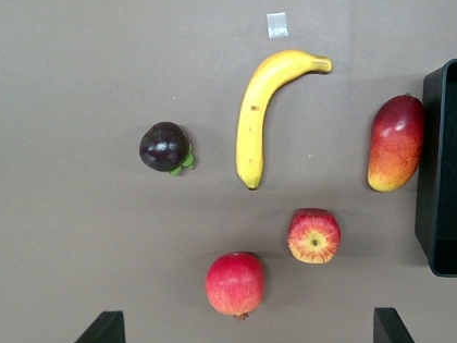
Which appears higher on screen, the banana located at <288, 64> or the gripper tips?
the banana located at <288, 64>
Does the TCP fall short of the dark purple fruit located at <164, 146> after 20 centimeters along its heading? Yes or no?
yes
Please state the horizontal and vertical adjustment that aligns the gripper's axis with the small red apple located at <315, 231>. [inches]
2.1 to the right / 2.2 down
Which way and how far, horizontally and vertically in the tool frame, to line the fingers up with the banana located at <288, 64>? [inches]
0.9 to the right / 5.7 up
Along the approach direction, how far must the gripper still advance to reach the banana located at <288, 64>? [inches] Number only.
14.2
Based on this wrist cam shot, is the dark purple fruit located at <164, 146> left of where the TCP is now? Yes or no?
yes
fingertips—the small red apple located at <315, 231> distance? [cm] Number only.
35.4
